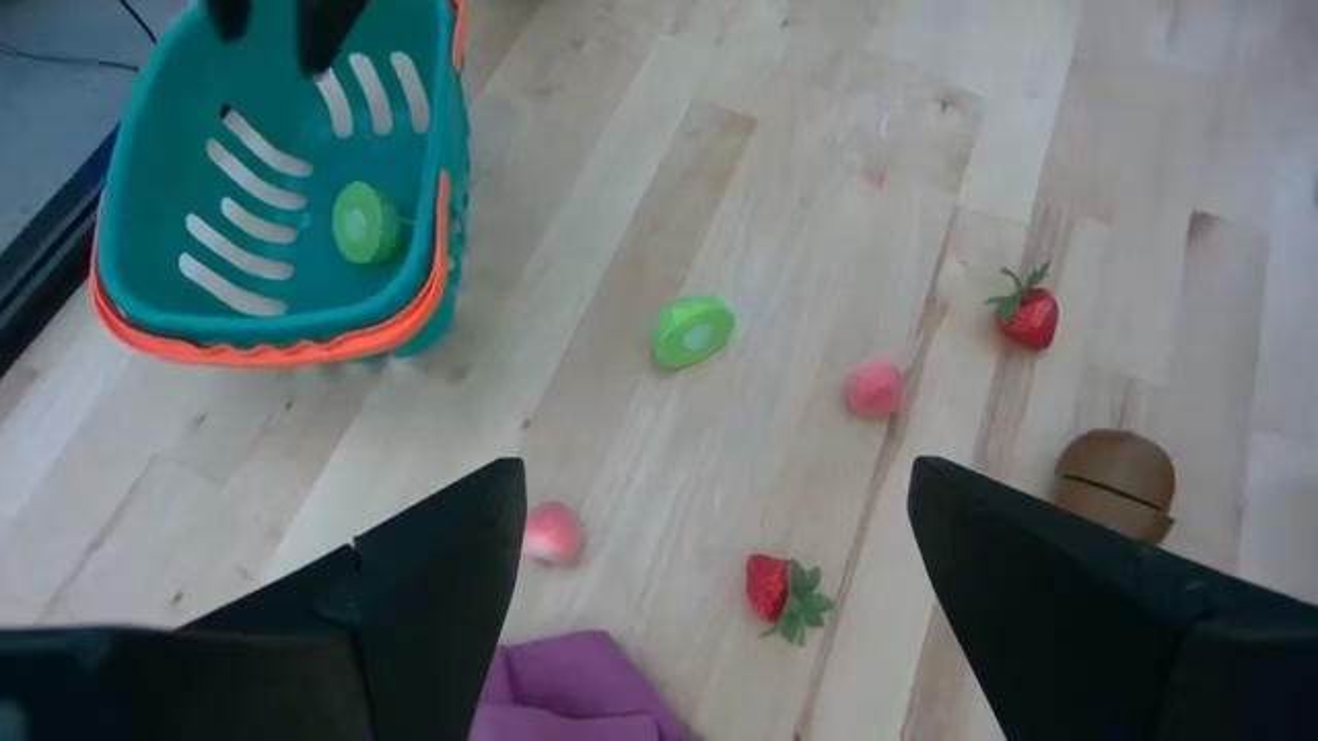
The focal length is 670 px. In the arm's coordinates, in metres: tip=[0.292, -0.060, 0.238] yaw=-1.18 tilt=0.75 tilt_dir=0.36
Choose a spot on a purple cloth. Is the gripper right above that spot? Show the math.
Purple cloth: pixel (565, 692)
Where the gripper would land: (672, 604)
Error right in the image ≈ -0.051 m
Error up in the image ≈ -0.040 m
Image right, in the arm's axes = (cos(yaw), sin(yaw)) = (cos(-1.18), sin(-1.18)) = (0.381, -0.925)
Image up, in the arm's axes = (-sin(yaw), cos(yaw)) = (0.925, 0.381)
Move = error right × image right + error up × image up = -0.051 × (0.381, -0.925) + (-0.040) × (0.925, 0.381) = (-0.056, 0.032) m
Target = tip + move = (0.292, -0.060) + (-0.056, 0.032) = (0.236, -0.028) m
Distance to move = √((-0.056)² + 0.032²) = 0.064 m
Lined up (within 0.02 m)? 0.064 ≥ 0.02, so no
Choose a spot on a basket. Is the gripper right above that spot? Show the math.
Basket: pixel (231, 280)
Where the gripper would land: (672, 604)
Error right in the image ≈ -0.256 m
Error up in the image ≈ 0.175 m
Image right, in the arm's axes = (cos(yaw), sin(yaw)) = (cos(-1.18), sin(-1.18)) = (0.381, -0.925)
Image up, in the arm's axes = (-sin(yaw), cos(yaw)) = (0.925, 0.381)
Move = error right × image right + error up × image up = -0.256 × (0.381, -0.925) + 0.175 × (0.925, 0.381) = (0.064, 0.303) m
Target = tip + move = (0.292, -0.060) + (0.064, 0.303) = (0.356, 0.243) m
Distance to move = √(0.064² + 0.303²) = 0.310 m
Lined up (within 0.02 m)? 0.310 ≥ 0.02, so no
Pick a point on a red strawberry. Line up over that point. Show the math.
Red strawberry: pixel (1026, 307)
Where the gripper would land: (672, 604)
Error right in the image ≈ 0.198 m
Error up in the image ≈ 0.157 m
Image right, in the arm's axes = (cos(yaw), sin(yaw)) = (cos(-1.18), sin(-1.18)) = (0.381, -0.925)
Image up, in the arm's axes = (-sin(yaw), cos(yaw)) = (0.925, 0.381)
Move = error right × image right + error up × image up = 0.198 × (0.381, -0.925) + 0.157 × (0.925, 0.381) = (0.221, -0.123) m
Target = tip + move = (0.292, -0.060) + (0.221, -0.123) = (0.513, -0.183) m
Distance to move = √(0.221² + (-0.123)²) = 0.253 m
Lined up already (within 0.02 m)? 0.253 ≥ 0.02, so no
